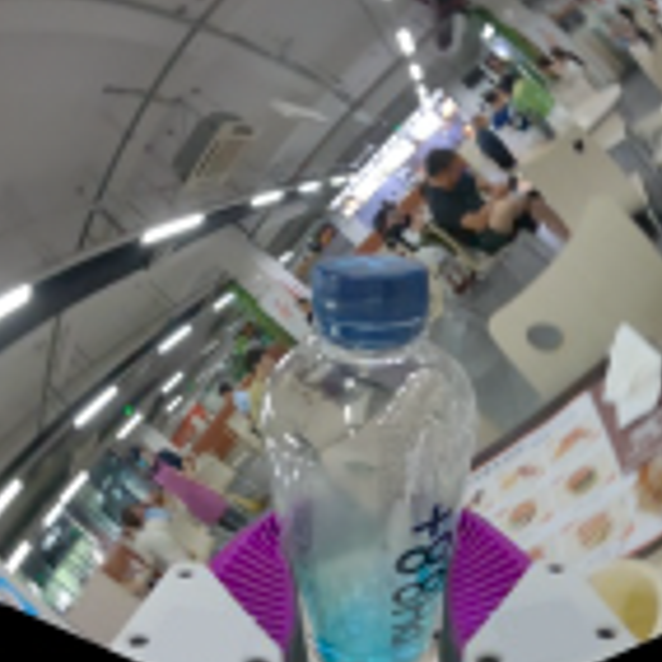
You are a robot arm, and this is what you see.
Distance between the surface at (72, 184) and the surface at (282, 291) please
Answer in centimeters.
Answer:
435.1
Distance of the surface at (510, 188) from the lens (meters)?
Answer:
2.163
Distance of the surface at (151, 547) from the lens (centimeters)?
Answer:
276.4
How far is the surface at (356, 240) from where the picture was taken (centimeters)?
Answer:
698.0
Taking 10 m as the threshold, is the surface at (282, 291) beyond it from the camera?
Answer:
No
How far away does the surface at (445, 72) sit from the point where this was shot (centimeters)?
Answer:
601.7
